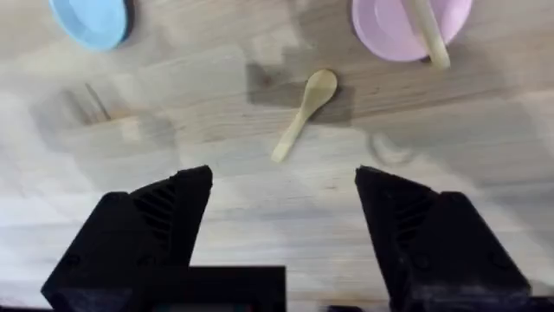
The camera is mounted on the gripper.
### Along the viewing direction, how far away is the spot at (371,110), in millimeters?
281mm

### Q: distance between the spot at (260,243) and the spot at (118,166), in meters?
0.204m

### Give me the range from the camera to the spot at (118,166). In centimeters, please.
40.0cm

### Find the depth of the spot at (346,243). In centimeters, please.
37.3cm

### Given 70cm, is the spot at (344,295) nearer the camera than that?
yep

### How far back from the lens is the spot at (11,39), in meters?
0.338m

